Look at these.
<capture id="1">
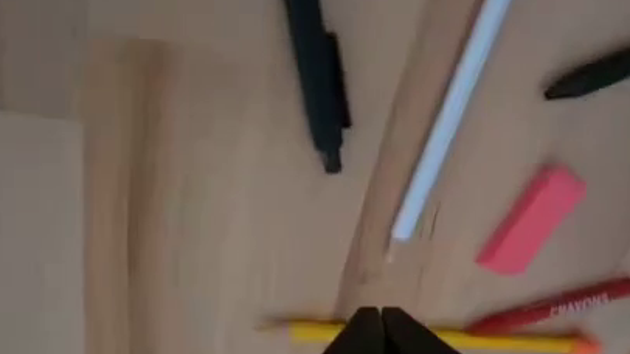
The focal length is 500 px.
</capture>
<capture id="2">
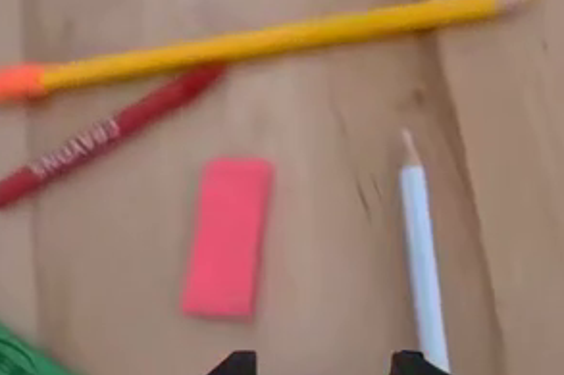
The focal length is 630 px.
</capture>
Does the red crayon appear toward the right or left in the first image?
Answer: Right
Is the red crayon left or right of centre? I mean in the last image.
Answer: Left
